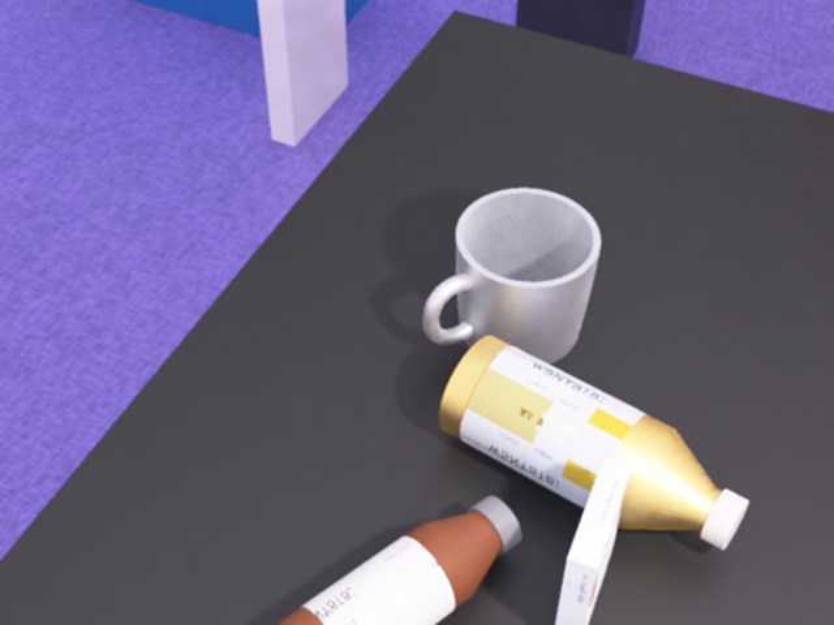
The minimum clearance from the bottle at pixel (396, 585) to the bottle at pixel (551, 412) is 2.9 cm.
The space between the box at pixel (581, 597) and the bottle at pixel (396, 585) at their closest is 3.2 cm.
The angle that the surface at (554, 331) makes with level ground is 86 degrees.
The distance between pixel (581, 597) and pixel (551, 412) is 11.2 cm.
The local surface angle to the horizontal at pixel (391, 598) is 23 degrees.
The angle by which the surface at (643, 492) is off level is 57 degrees.
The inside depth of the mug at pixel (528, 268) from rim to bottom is 7.7 cm.
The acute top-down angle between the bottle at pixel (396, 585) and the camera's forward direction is 50 degrees.
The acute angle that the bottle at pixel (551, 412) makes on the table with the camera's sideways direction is 35 degrees.
